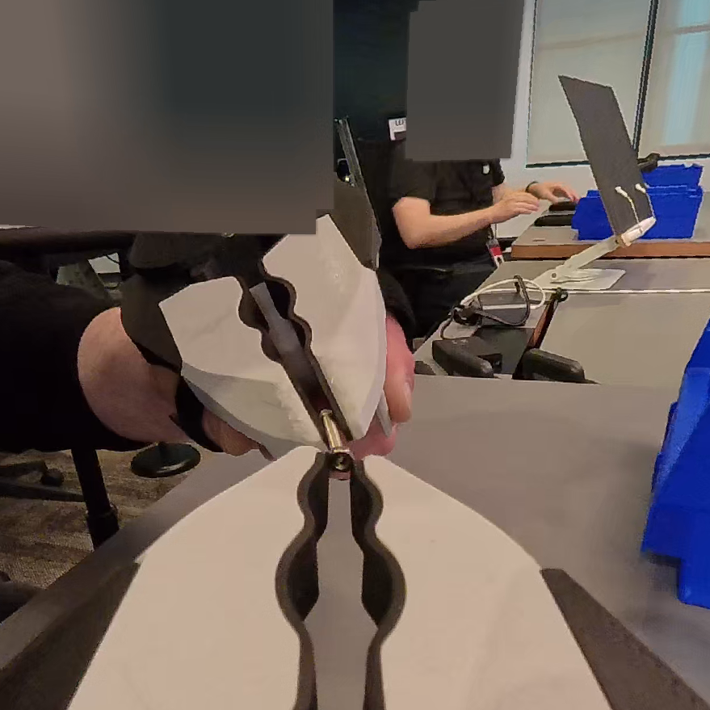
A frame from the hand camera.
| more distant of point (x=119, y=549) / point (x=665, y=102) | point (x=665, y=102) |
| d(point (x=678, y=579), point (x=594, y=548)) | 5 cm |
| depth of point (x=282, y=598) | 8 cm |
